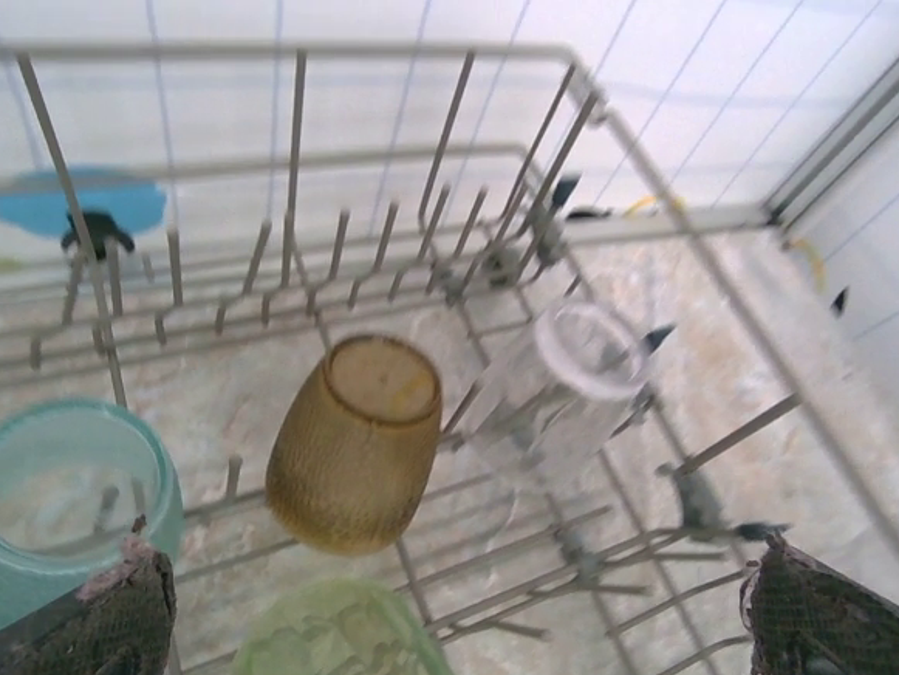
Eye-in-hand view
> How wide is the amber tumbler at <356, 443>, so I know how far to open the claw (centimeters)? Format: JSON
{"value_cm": 6}
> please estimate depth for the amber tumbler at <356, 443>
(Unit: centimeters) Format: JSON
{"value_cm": 23}
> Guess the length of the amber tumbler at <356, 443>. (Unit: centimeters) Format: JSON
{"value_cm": 10}
